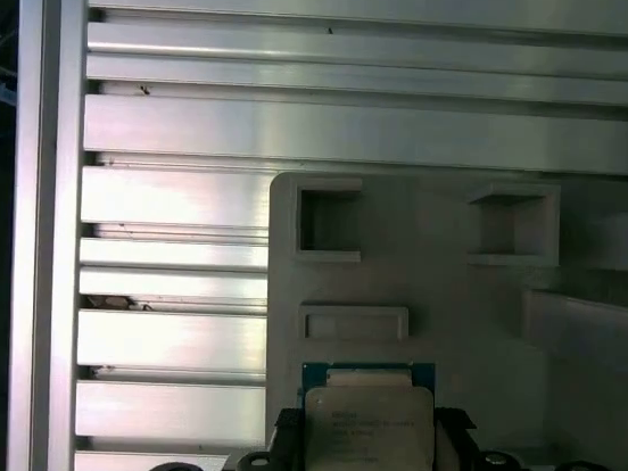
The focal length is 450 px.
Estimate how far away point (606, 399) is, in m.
0.251
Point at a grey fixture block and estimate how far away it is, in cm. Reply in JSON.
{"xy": [518, 215], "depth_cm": 24.2}
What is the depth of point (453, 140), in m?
0.252
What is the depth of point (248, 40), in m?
0.250
